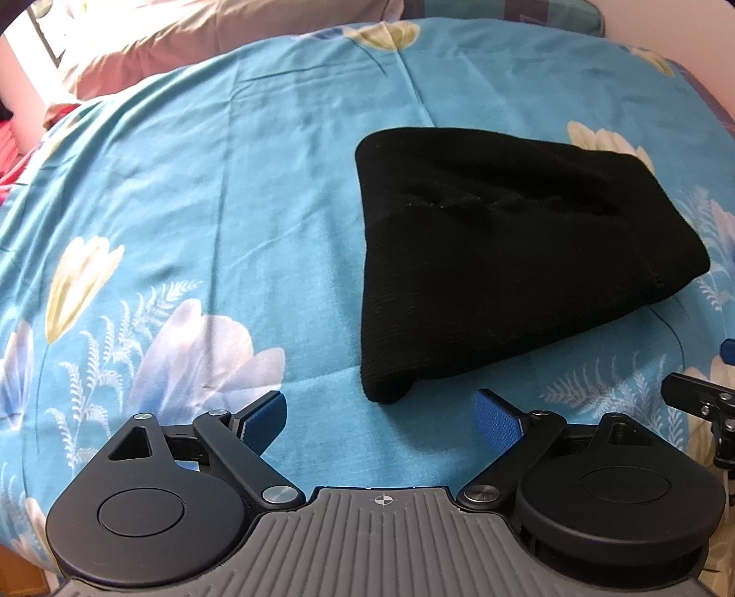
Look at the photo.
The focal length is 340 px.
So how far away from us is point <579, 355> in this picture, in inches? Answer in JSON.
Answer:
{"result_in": 7.6}
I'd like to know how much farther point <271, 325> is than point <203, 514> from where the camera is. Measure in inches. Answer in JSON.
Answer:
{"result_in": 6.9}
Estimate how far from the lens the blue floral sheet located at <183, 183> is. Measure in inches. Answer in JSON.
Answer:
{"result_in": 11.4}
